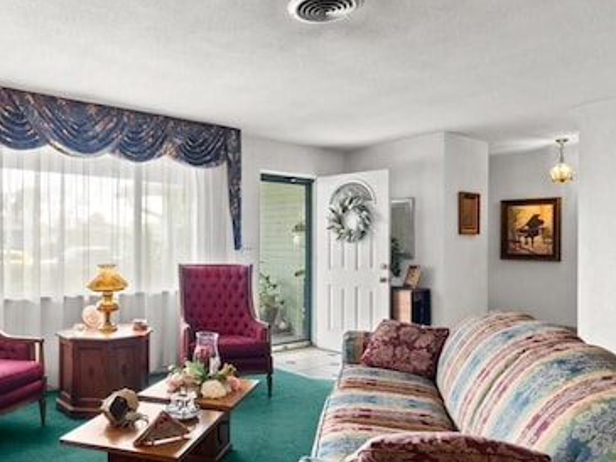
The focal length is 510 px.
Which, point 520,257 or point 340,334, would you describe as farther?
point 520,257

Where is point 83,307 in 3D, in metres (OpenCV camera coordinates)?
(-1.86, 0.64, 3.93)

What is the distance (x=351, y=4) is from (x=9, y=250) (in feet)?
9.61

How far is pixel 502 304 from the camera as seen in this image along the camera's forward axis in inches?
290

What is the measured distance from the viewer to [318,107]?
4323mm

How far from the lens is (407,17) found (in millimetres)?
2684

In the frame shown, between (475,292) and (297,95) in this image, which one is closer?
(297,95)

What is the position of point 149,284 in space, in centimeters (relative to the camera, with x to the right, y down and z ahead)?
(-144, 48, 440)

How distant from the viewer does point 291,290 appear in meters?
6.33

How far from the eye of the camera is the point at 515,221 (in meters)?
7.26

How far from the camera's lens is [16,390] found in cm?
281

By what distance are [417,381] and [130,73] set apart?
8.51 ft

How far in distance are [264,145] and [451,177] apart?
2.00 metres

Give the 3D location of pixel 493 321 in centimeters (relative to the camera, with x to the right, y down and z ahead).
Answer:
(90, 46, 273)

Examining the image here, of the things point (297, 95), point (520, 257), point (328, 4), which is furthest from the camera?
point (520, 257)

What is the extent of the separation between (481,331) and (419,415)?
59 centimetres

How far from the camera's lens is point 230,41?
2.81 meters

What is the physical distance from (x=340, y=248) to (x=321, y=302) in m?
0.68

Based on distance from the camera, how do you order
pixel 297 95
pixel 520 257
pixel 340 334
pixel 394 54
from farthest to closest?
1. pixel 520 257
2. pixel 340 334
3. pixel 297 95
4. pixel 394 54

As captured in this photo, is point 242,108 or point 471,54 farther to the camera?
point 242,108

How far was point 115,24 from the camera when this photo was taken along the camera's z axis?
249 centimetres

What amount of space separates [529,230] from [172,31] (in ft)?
19.1

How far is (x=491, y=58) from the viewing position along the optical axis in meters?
3.38
